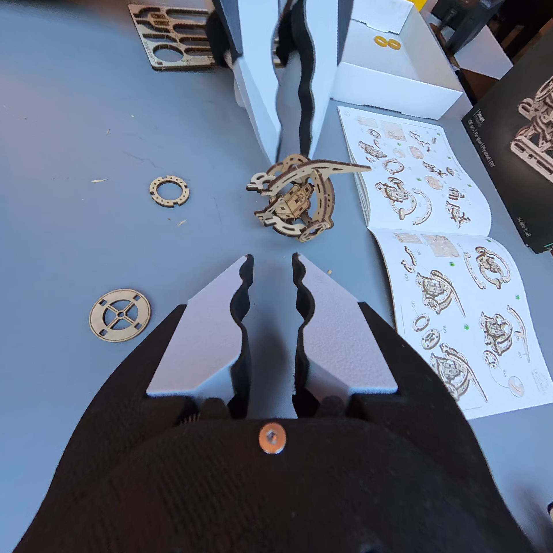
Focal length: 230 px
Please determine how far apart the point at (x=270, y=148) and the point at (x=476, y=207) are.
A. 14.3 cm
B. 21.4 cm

B

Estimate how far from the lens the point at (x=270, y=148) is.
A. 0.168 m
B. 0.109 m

A

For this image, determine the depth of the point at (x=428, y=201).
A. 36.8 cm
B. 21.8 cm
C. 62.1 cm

B

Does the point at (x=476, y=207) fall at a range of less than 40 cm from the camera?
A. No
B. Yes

B

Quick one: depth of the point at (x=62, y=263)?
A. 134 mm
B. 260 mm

A

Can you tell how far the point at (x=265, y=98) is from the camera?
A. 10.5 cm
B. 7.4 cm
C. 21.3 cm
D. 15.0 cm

D

